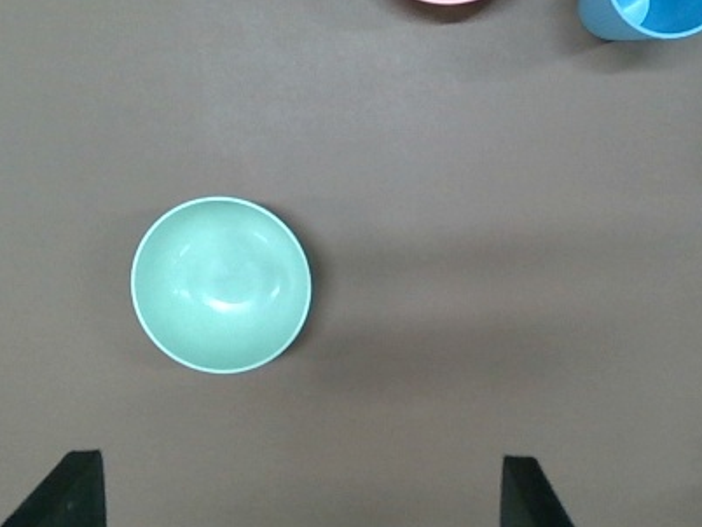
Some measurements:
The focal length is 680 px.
Does the green bowl at pixel 219,269 come in wider than 30 centimeters?
nope
Holding the camera still, in which sideways direction must the green bowl at pixel 219,269 be moved to be centred in the image?
right
